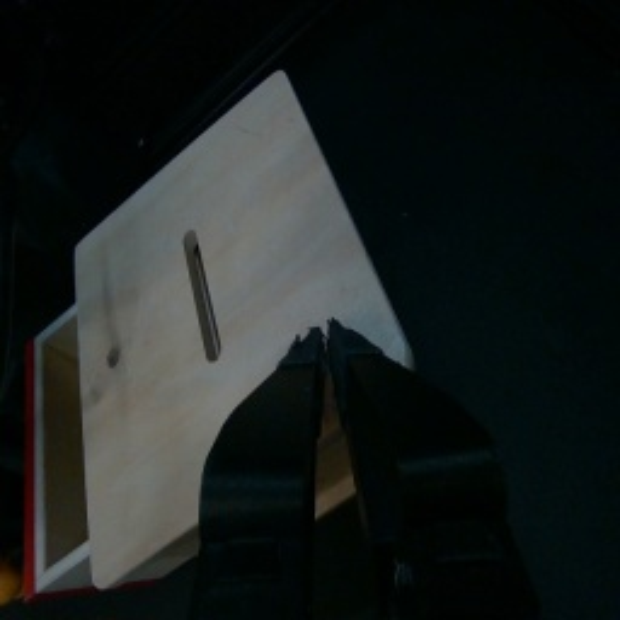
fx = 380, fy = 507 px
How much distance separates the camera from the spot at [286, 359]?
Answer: Approximately 11.9 cm.
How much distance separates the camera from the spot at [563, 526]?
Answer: Approximately 18.1 cm.
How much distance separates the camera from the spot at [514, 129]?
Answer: Approximately 24.2 cm.
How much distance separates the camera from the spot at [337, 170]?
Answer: Approximately 28.4 cm.
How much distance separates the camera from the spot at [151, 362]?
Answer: Approximately 17.4 cm.
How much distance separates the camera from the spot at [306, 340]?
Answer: Approximately 13.4 cm.
